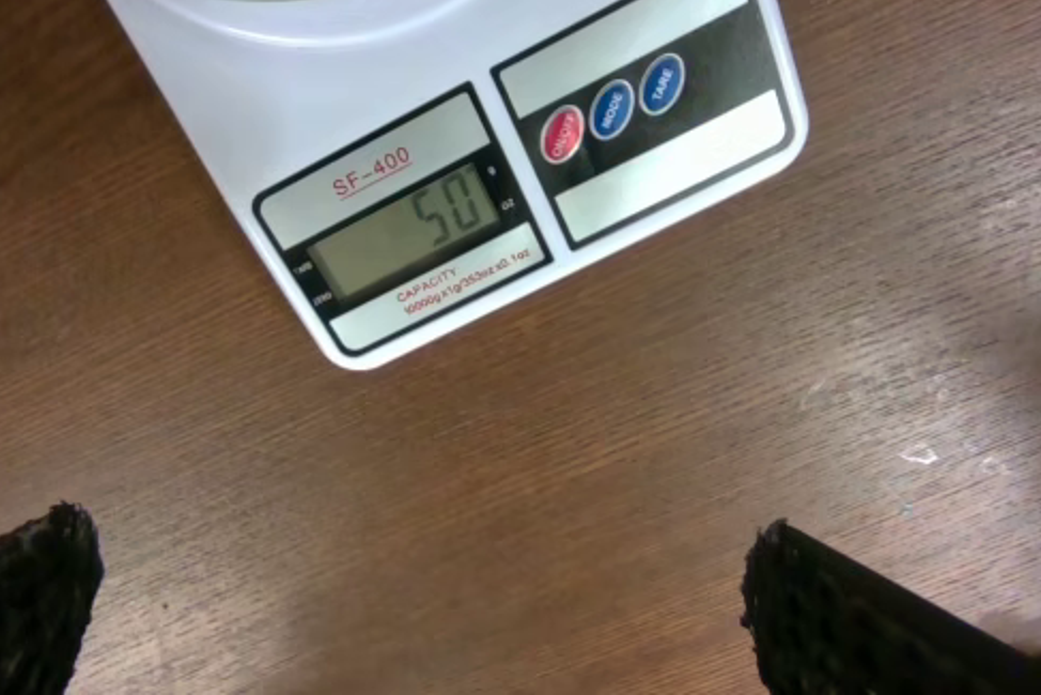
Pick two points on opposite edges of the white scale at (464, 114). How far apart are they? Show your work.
Physical size ≈ 16.5 cm
Opposite edges: (195, 147), (800, 147)
Size in pixels = 800 - 195 = 605 px
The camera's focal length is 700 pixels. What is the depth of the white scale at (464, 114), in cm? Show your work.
Depth = focal length * physical size / size in pixels = 700 * 16.5 / 605 = 19.1 cm
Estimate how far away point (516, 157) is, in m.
0.190
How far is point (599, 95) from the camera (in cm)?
18.4
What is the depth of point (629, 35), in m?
0.178
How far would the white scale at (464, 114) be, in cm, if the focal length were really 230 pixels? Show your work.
Depth = focal length * physical size / size in pixels = 230 * 16.5 / 605 = 6.3 cm
